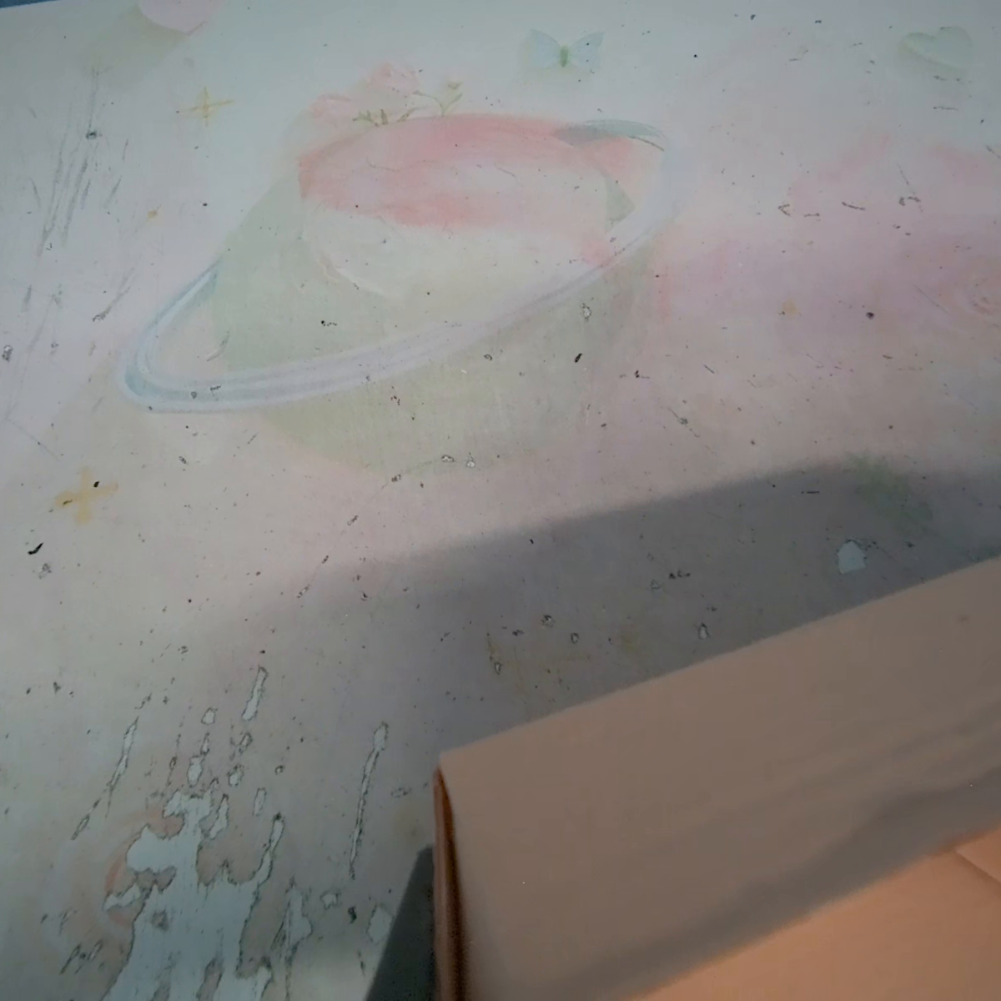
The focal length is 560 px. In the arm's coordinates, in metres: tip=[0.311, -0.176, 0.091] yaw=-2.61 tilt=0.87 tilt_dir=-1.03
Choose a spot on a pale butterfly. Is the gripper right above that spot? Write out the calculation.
Pale butterfly: at (548, 57)
Going straight down, the gripper lands at: (462, 841)
Gap right in the image ≈ 0.052 m
Gap up in the image ≈ 0.364 m
Image right, in the arm's axes = (cos(yaw), sin(yaw)) = (cos(-2.61), sin(-2.61)) = (-0.862, -0.507)
Image up, in the arm's axes = (-sin(yaw), cos(yaw)) = (0.507, -0.862)
Move = gap right × image right + gap up × image up = 0.052 × (-0.862, -0.507) + 0.364 × (0.507, -0.862) = (0.140, -0.340) m
New position = tip + move = (0.311, -0.176) + (0.140, -0.340) = (0.451, -0.516) m
Length of the move = √(0.140² + (-0.340)²) = 0.368 m
Lined up (within 0.02 m)? 0.368 ≥ 0.02, so no
